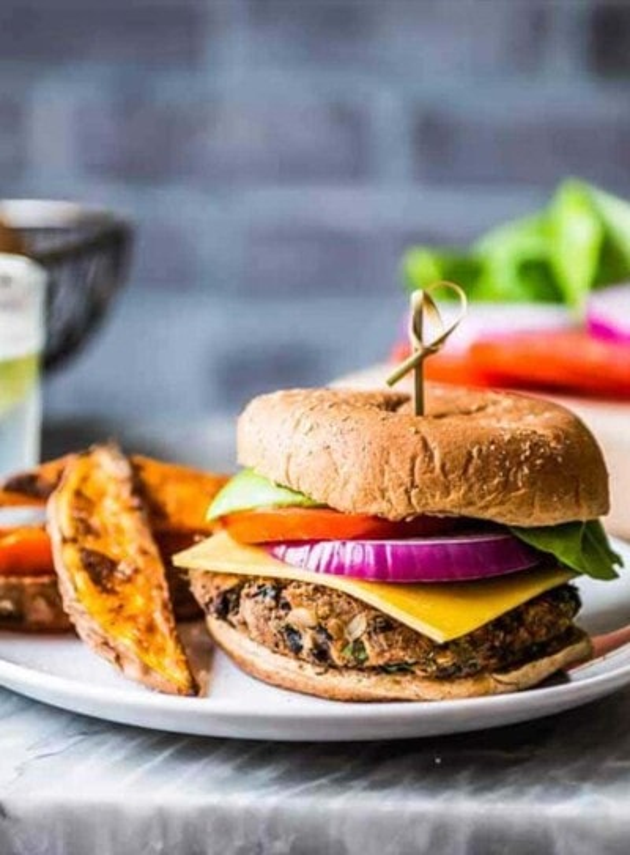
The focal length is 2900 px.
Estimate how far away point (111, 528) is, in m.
0.873
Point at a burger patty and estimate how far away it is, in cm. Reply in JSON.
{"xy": [378, 633], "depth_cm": 80.0}
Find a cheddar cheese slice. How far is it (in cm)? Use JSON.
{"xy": [391, 599], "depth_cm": 79.8}
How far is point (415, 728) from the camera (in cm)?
76.6
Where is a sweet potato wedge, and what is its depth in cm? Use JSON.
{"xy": [114, 572], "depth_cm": 84.8}
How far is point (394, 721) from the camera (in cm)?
76.1
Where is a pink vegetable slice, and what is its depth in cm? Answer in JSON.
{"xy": [411, 558], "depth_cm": 80.0}
